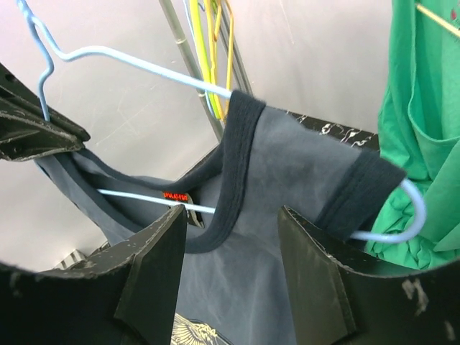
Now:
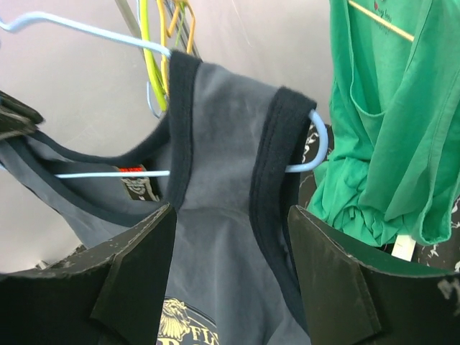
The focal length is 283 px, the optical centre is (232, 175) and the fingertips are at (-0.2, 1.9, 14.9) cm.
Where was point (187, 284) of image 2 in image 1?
[221, 313]
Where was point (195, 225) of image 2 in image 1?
[236, 260]
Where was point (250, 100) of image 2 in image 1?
[323, 161]
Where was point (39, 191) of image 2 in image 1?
[82, 205]
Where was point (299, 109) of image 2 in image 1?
[386, 181]
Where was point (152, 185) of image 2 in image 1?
[197, 213]
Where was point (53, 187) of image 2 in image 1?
[95, 202]
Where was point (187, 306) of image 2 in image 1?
[219, 335]
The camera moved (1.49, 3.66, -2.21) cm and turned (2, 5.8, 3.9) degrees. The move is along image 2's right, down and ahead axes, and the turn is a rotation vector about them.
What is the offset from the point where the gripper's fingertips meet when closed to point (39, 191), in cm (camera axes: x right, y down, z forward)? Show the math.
Match in image 1: (82, 205)
Lens distortion: small
Without the rotation = (82, 205) rotated by (-2, -5.8, -3.9) degrees = (45, 229)
Disparity in y = 229 - 191 = 38 px
Pixels from centre = 229 - 175 = 54 px
Depth = (focal length * move down - pixels from centre * move ahead) / disparity = (283 * 3.66 - 54 * (-2.21)) / 38 = (1035.78 - (-119.34)) / 38 = 1155.12 / 38 = 30.4 cm
Right of the camera: about -21.0 cm
Down from the camera: about 1.7 cm
Offset = (right, down, depth) - fingertips = (-21.0, 1.7, 30.4) - (-0.2, 1.9, 14.9) = (-20.8, -0.2, 15.5) cm
Between the fingers? no
